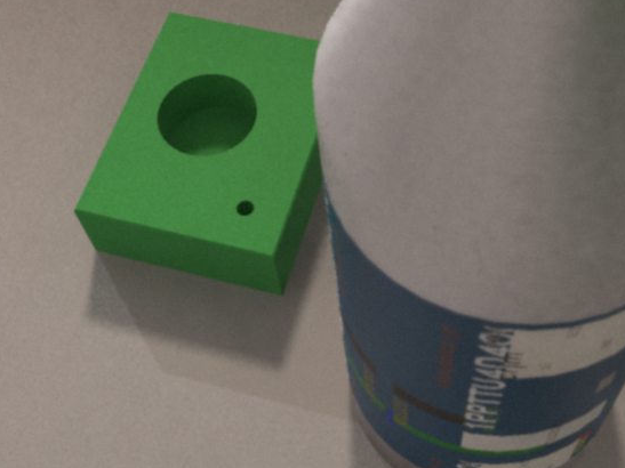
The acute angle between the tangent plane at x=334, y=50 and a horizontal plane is 62°.
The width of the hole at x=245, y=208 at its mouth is 0.4 centimeters.
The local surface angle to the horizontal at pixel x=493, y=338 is 90°.
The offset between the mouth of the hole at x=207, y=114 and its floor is 1.5 centimeters.
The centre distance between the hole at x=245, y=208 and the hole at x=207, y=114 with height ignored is 3.1 centimeters.
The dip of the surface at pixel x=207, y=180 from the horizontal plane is 0°.
